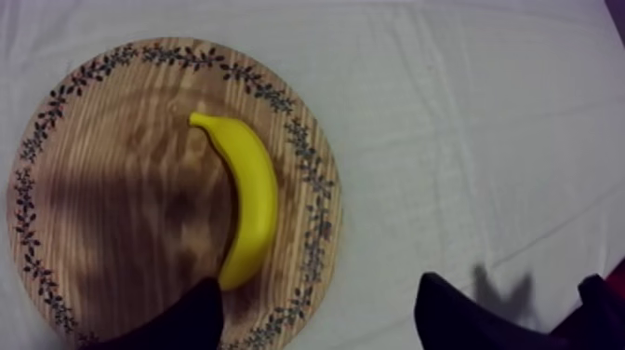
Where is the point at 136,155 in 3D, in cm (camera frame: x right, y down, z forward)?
(-16.0, -2.0, 29.9)

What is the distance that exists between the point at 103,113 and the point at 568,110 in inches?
25.62

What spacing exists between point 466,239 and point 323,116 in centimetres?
21.0

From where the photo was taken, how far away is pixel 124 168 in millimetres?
294

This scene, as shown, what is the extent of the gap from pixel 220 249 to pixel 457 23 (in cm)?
40.9

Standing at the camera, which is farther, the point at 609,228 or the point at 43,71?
the point at 609,228

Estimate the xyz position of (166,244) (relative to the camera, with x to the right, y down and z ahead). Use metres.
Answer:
(-0.129, 0.058, 0.296)

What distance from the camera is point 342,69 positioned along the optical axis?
1.213 feet

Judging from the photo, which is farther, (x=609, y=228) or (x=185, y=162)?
(x=609, y=228)

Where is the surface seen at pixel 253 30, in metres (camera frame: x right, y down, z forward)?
(-0.061, -0.154, 0.350)

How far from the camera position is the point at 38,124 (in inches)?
10.61

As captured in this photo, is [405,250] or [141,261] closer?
[141,261]

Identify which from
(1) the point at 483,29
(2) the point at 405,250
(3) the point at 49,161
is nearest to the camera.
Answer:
(3) the point at 49,161

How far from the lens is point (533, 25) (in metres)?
0.485

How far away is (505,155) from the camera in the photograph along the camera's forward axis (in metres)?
0.415

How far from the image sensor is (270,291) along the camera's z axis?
310 millimetres

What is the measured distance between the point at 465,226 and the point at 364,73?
8.09 inches

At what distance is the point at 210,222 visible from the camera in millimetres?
309

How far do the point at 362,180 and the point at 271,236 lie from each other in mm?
110

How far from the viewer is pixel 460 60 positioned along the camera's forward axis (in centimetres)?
42.0

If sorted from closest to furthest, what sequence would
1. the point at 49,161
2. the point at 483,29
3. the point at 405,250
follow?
the point at 49,161 → the point at 405,250 → the point at 483,29

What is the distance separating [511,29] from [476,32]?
8.7 cm

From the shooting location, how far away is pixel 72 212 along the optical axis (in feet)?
0.901
